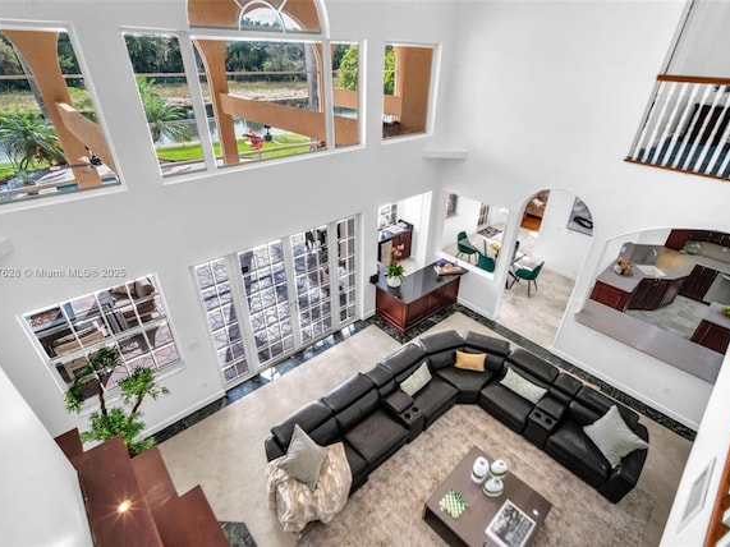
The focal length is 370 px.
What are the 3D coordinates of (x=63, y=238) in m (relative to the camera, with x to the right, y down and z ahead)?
(-3.15, -0.37, 3.93)

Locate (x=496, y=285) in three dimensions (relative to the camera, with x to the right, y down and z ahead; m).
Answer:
(2.76, 0.25, 7.72)

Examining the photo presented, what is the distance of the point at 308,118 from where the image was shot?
5509mm

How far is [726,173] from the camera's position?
4703 millimetres

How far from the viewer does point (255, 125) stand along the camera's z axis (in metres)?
5.24

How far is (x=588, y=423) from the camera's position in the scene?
16.9 feet

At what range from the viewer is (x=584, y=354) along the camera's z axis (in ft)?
22.0

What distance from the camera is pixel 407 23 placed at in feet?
19.4

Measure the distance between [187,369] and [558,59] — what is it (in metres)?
7.32

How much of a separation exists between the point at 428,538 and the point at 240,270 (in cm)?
437

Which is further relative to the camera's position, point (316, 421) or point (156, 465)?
point (316, 421)

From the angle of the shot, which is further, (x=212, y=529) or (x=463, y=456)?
(x=463, y=456)

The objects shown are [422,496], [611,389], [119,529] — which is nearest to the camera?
[119,529]

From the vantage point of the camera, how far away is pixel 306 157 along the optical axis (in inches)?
219

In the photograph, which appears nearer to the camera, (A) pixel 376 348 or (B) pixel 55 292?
(B) pixel 55 292

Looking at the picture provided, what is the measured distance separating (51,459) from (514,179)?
7084 millimetres

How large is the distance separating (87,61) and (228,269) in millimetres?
2856

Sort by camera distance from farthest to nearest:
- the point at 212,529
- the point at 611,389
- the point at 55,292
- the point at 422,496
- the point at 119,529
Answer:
the point at 611,389 → the point at 422,496 → the point at 55,292 → the point at 212,529 → the point at 119,529

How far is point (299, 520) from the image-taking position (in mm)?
4217

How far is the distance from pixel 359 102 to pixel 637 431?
613 cm

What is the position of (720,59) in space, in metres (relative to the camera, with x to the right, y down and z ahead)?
(5.14, -3.10, 5.28)

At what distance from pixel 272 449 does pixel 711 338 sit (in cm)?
713

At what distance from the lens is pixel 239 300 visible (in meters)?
5.85
